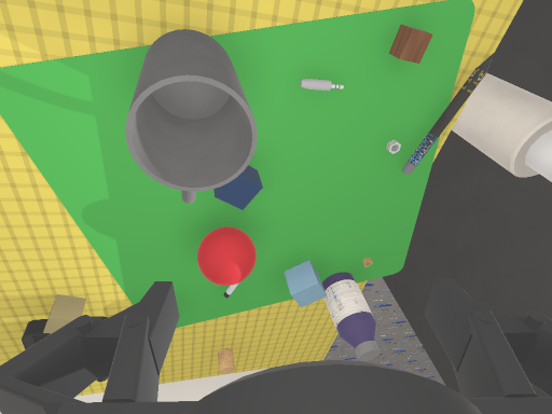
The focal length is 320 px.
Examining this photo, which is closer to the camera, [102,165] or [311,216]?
[102,165]

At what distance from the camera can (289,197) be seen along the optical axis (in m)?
0.376

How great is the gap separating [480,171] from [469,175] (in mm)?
25

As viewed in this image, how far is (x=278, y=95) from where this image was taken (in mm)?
294

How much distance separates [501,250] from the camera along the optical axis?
23.11 inches

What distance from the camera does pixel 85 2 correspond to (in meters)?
0.222

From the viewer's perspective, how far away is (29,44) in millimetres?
230

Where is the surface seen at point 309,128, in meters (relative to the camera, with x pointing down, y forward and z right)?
(-0.079, 0.323, 0.034)

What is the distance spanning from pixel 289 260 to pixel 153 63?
31.6 cm

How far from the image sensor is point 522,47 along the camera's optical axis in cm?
55.3

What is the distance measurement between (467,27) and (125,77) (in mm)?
304

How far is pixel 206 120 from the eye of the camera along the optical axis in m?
0.283

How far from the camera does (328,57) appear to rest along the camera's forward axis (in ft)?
0.926

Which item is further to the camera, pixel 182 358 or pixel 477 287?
pixel 477 287

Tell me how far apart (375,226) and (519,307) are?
13.38 inches

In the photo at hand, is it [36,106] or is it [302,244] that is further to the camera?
[302,244]

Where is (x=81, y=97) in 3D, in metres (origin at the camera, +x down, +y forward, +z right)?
(-0.088, 0.259, -0.157)
